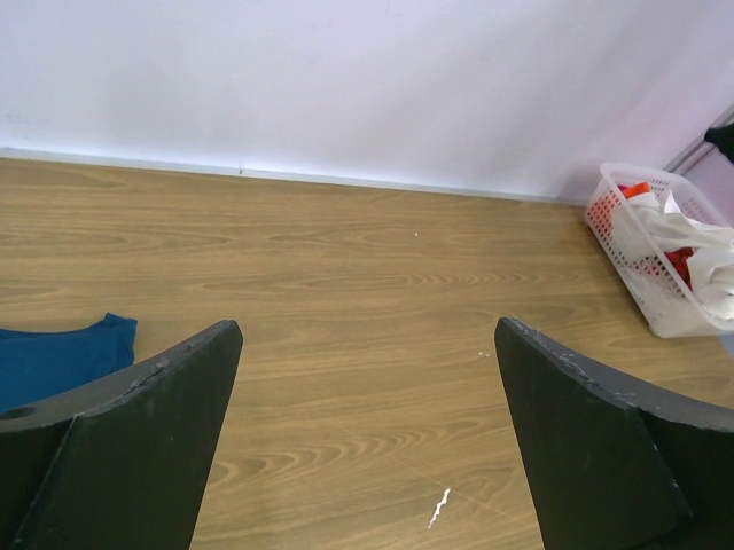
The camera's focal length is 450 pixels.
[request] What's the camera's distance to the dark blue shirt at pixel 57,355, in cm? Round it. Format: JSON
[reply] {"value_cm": 42}
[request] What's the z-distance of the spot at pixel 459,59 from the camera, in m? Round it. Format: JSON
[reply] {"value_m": 0.60}
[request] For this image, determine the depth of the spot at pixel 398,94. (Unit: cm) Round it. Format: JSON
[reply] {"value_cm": 62}
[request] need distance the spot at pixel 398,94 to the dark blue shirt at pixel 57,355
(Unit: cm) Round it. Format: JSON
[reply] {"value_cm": 51}
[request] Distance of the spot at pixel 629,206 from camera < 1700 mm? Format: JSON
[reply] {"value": true}
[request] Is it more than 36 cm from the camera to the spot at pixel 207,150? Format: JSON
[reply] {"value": true}
